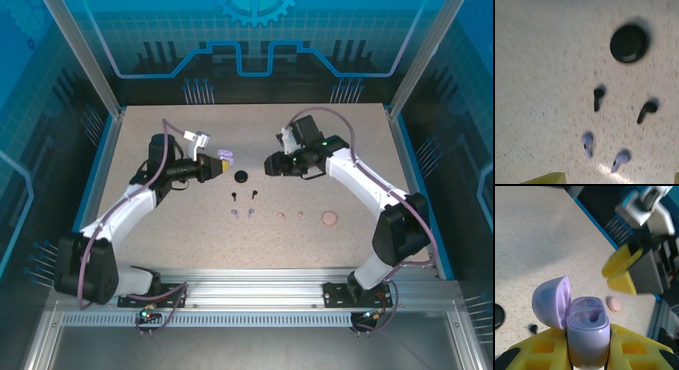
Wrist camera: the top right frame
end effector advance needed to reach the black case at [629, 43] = 19.3 centimeters.
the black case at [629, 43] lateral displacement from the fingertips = Right 1.3 centimeters.
